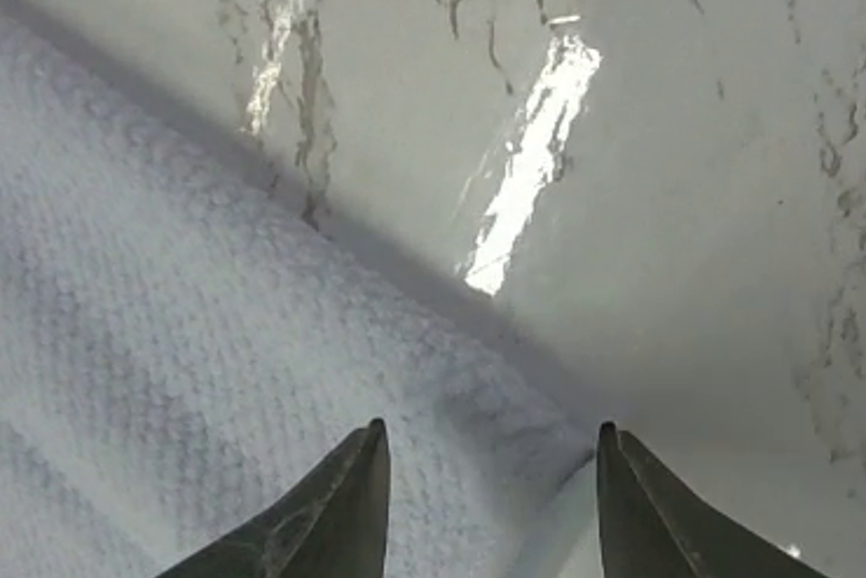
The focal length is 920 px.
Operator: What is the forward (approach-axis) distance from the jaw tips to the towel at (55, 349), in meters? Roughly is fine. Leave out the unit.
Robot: 0.05
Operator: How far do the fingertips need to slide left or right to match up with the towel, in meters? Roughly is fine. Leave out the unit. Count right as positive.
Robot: -0.10
